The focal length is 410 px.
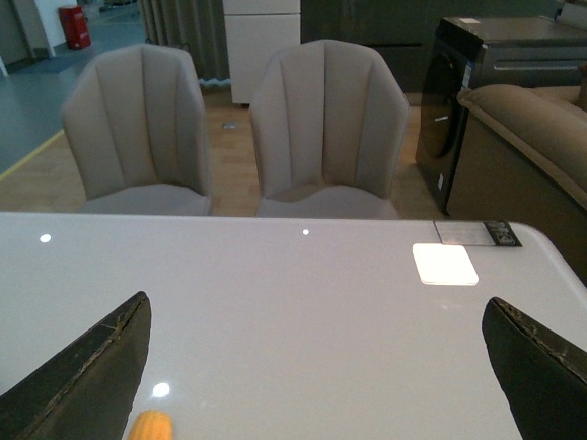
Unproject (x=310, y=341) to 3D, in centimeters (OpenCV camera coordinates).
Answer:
(2.3, 16.3, 54.4)

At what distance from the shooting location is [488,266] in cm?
67.6

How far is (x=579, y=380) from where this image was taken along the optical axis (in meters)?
0.07

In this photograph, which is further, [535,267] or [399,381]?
[535,267]

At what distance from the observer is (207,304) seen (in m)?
0.60

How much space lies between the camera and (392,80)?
107.0 cm

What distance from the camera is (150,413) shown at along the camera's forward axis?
1.356 ft

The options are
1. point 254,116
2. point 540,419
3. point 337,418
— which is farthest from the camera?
point 254,116

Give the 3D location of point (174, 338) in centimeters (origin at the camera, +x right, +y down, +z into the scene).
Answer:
(-16.1, 16.0, 54.2)

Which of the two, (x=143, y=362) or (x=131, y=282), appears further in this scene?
(x=131, y=282)

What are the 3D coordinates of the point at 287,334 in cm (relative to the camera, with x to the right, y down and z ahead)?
(-0.8, 15.6, 55.4)

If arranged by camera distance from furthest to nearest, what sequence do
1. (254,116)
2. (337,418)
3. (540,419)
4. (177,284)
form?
(254,116), (177,284), (337,418), (540,419)

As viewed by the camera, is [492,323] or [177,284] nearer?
[492,323]

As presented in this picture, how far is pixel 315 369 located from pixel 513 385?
44.2 cm

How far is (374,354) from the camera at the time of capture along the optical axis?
20.69 inches

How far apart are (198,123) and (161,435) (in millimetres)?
861

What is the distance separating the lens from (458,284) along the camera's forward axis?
0.64 meters

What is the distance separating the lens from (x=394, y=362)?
1.690 feet

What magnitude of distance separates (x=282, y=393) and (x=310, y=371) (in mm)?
47

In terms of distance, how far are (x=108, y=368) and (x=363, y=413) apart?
43.8cm

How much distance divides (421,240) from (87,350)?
712 mm

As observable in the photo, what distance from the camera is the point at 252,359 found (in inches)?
20.28

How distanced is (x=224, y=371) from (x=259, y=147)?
717mm
